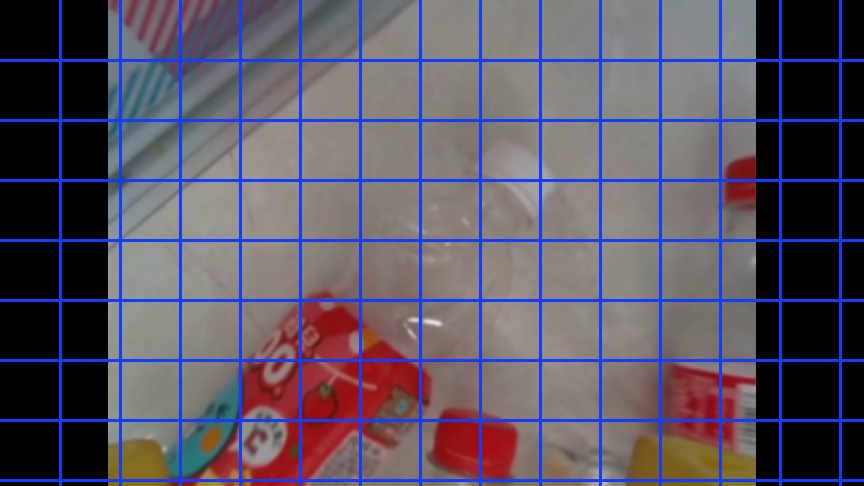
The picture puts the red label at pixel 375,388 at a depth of 161 mm.
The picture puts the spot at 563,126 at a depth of 238 mm.
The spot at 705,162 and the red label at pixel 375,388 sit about 183 mm from each other.
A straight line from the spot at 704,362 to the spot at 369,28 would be 196 mm long.
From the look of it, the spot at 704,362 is 216 mm from the camera.
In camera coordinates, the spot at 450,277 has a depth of 226 mm.
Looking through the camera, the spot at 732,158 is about 248 mm away.
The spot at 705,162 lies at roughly 246 mm from the camera.
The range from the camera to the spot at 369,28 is 230 mm.
